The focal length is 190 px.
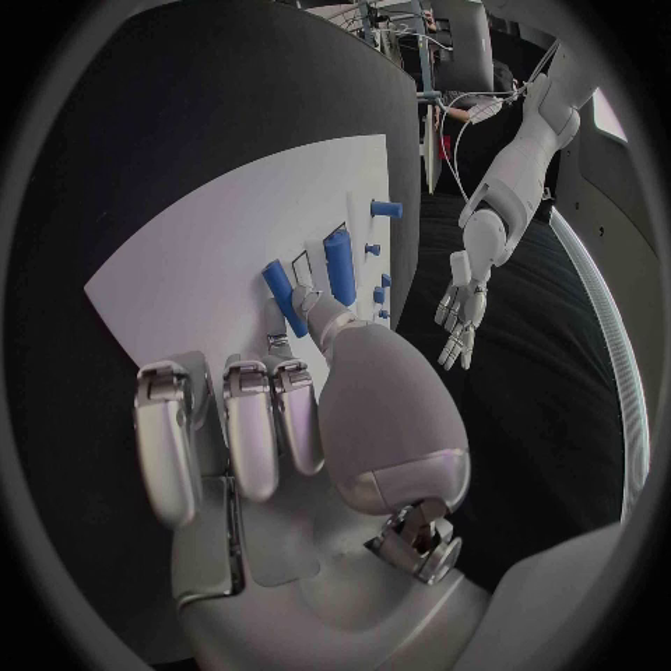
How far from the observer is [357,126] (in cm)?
18.4

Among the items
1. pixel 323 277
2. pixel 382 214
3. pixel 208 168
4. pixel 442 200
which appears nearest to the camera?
pixel 208 168

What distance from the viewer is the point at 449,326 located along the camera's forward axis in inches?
13.91

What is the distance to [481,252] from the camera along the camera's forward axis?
0.248 metres

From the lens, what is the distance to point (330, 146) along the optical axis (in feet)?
0.515

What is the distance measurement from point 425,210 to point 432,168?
0.658m

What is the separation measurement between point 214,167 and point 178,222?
0.119 feet

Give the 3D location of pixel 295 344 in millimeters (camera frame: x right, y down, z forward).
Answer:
(-34, 8, 183)

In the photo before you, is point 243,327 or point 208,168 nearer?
point 208,168

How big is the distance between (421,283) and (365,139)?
3.660 feet

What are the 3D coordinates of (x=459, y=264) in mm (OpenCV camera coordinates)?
(223, -97, 272)

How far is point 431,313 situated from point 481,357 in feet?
1.196

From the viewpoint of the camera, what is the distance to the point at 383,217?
297mm

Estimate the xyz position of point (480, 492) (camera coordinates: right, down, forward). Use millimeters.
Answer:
(582, 492, 490)

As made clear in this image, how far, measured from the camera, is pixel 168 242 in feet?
0.242

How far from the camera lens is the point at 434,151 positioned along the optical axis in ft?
3.423

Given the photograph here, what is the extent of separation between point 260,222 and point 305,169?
0.062 m

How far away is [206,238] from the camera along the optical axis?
3.62 inches

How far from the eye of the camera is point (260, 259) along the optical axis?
12.8cm

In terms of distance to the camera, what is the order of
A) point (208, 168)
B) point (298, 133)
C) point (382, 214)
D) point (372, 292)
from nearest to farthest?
point (208, 168), point (298, 133), point (382, 214), point (372, 292)

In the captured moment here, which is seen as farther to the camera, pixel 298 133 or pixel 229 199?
pixel 298 133

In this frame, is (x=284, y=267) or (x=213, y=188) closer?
(x=213, y=188)
